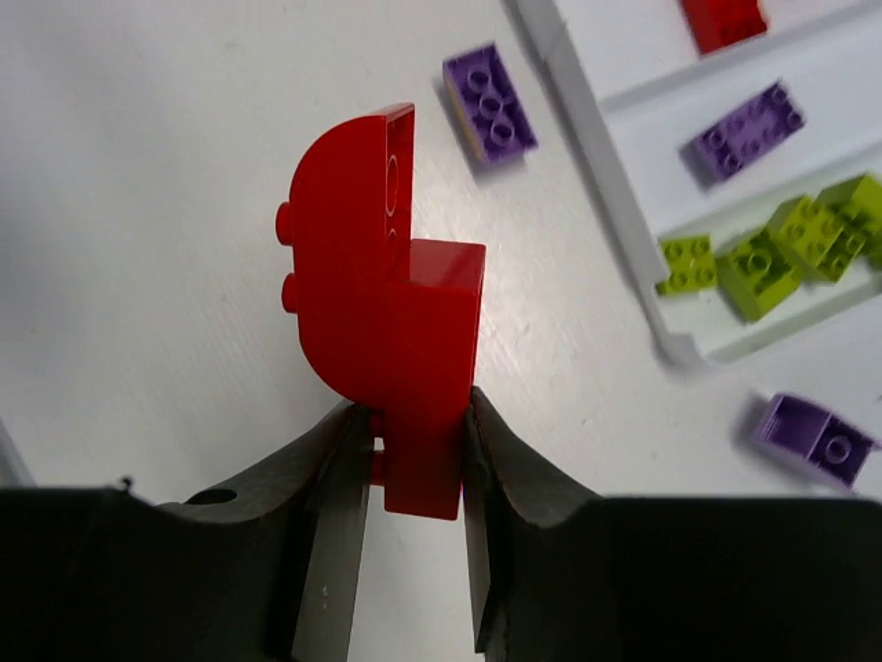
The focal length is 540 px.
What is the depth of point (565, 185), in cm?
32.2
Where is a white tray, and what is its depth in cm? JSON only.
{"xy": [638, 90], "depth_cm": 31.6}
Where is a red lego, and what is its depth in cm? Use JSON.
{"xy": [383, 302], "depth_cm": 11.3}
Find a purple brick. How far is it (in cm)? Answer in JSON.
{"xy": [801, 433], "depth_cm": 29.3}
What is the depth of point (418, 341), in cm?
11.5
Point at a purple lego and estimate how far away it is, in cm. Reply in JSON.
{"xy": [491, 116], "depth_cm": 29.7}
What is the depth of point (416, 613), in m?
0.306
